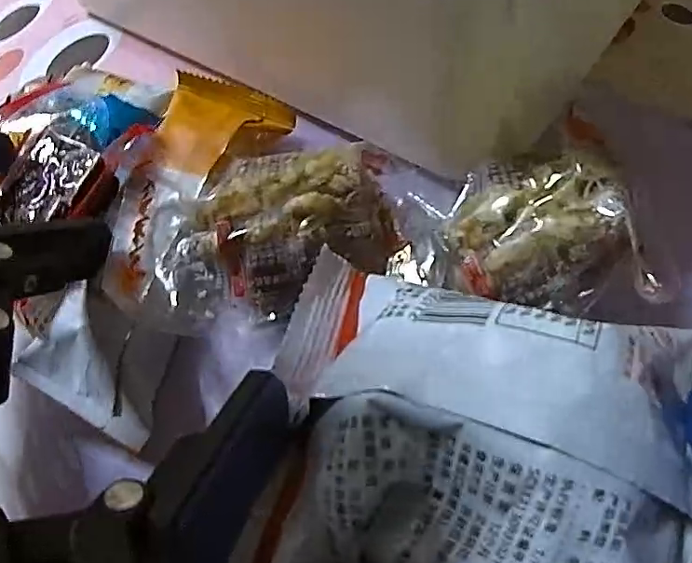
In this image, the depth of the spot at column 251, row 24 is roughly 18.4 centimeters.
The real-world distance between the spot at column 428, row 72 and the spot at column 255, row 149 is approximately 7.6 centimeters.
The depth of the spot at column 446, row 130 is 16.3 centimeters.
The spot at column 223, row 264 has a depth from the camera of 16.2 centimeters.
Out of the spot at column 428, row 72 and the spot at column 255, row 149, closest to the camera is the spot at column 428, row 72.
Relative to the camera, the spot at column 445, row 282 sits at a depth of 15.9 centimeters.
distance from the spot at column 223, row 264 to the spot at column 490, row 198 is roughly 7.8 centimeters
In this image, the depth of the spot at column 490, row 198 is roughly 15.0 centimeters.
